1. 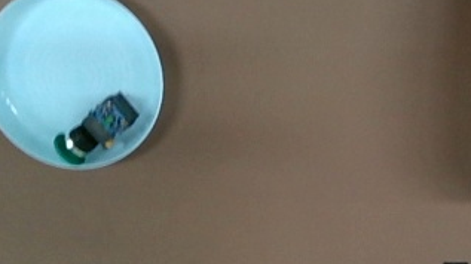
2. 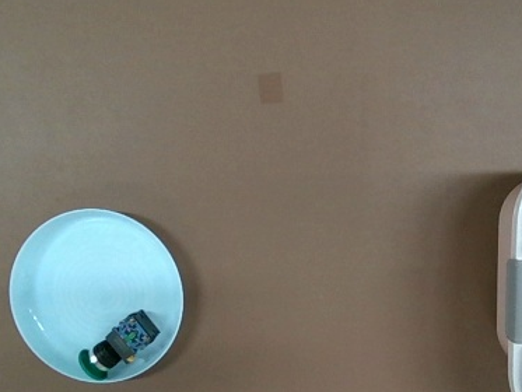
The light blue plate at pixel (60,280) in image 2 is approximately 189 millimetres in width.
